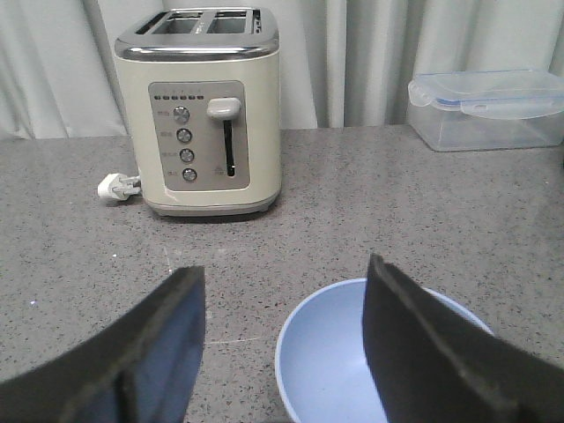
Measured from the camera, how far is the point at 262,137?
414 mm

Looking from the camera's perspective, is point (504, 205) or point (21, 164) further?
point (21, 164)

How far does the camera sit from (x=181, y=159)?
1.355 ft

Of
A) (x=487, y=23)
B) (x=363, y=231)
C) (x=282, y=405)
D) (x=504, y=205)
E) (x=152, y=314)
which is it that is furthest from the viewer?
(x=487, y=23)

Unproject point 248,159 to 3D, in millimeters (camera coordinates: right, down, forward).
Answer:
(-34, -31, 421)

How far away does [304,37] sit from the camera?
0.619m

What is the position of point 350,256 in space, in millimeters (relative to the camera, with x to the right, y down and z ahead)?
(64, 61, 411)

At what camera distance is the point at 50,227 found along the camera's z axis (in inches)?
18.06

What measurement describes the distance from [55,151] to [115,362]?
2.071 ft

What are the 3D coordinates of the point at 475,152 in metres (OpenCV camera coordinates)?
(0.265, -0.055, 0.598)

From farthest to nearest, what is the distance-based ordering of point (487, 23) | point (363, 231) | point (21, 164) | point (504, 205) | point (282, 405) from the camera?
point (487, 23) → point (21, 164) → point (504, 205) → point (363, 231) → point (282, 405)

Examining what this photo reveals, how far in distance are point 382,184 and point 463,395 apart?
46.9cm

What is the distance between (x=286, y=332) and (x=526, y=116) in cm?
47.0

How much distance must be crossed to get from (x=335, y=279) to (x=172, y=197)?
7.13 inches

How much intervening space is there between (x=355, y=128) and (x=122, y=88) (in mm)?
385

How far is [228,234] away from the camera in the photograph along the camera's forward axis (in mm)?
443

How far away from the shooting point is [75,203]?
49.9 centimetres

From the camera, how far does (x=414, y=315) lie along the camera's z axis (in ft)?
0.285

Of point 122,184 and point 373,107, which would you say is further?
point 373,107

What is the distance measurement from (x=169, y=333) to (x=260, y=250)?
1.101 ft

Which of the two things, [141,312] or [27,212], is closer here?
[141,312]

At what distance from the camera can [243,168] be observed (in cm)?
42.4

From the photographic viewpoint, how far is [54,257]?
41.6cm
